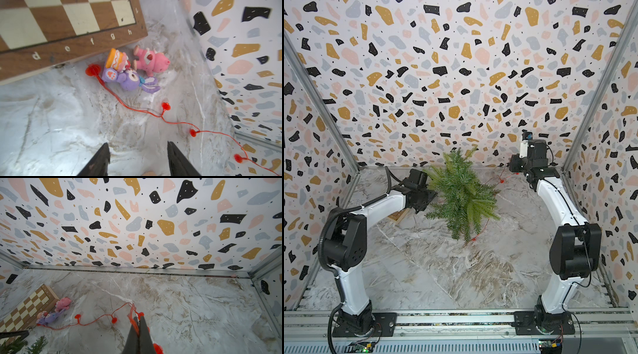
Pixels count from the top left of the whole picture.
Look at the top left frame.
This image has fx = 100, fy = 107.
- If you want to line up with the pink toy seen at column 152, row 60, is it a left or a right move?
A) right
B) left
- A) right
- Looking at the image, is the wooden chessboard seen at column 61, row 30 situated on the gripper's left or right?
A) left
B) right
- A) left
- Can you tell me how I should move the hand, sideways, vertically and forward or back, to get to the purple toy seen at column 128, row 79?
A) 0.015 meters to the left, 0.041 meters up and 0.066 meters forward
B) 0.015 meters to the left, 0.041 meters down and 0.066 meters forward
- A) 0.015 meters to the left, 0.041 meters up and 0.066 meters forward
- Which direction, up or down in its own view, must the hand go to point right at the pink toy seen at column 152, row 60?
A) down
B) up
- B) up
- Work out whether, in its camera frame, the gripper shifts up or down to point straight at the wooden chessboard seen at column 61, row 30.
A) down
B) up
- B) up
